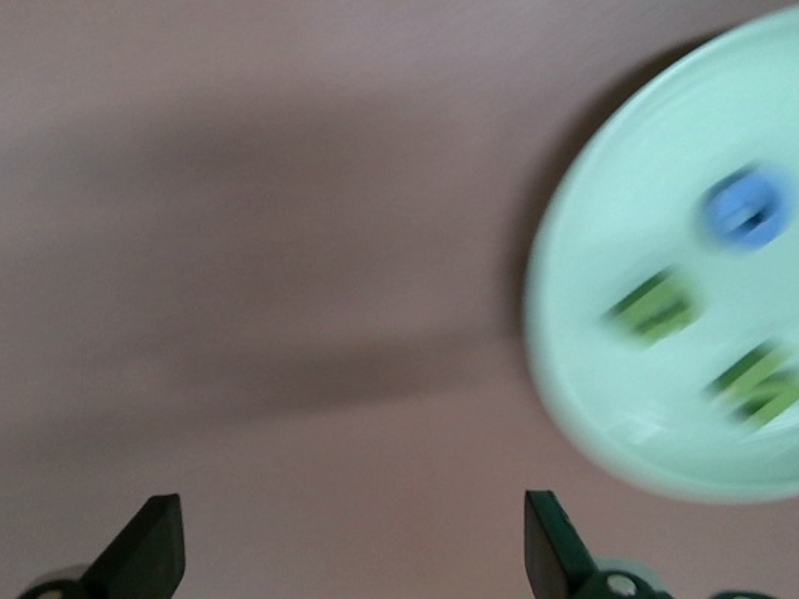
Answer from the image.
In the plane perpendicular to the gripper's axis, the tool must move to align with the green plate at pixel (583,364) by 0.093m to the right and 0.019m up.
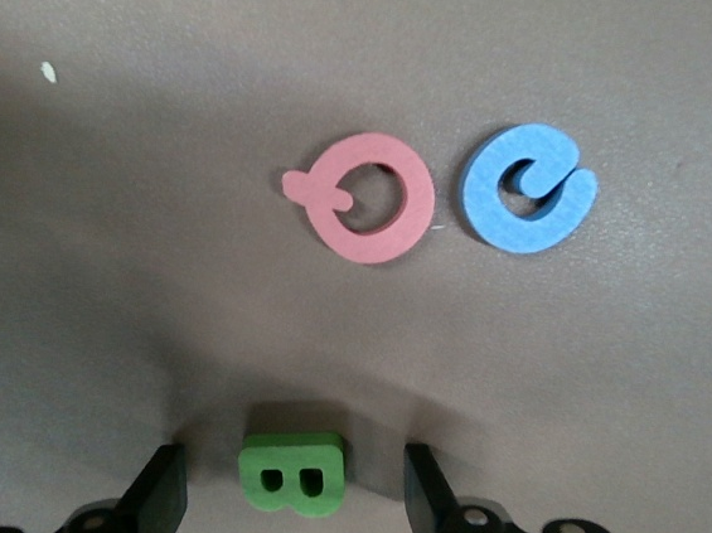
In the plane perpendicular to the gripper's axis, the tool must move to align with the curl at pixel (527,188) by 0.061m to the right and 0.088m up.
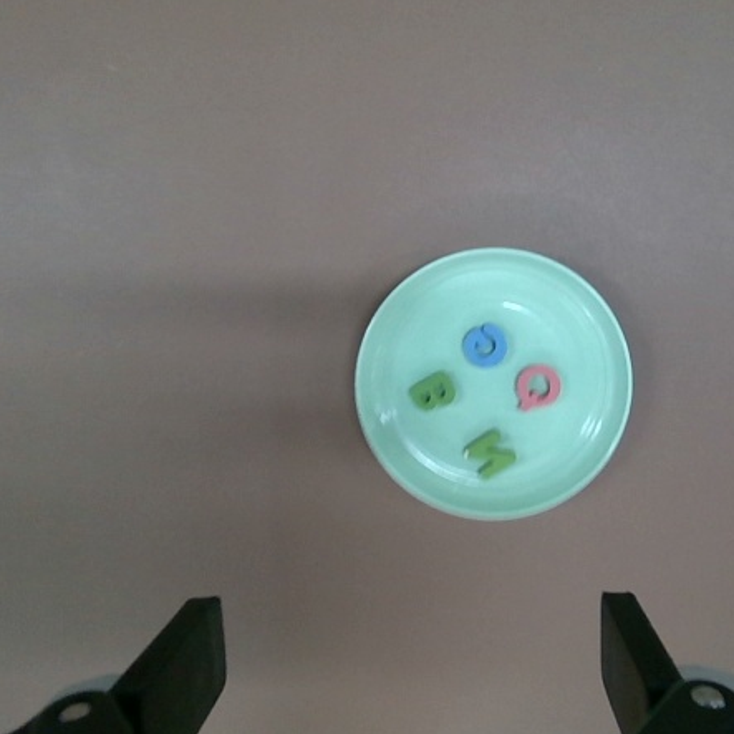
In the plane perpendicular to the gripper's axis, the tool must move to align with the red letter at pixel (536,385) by 0.074m to the right and 0.014m up.
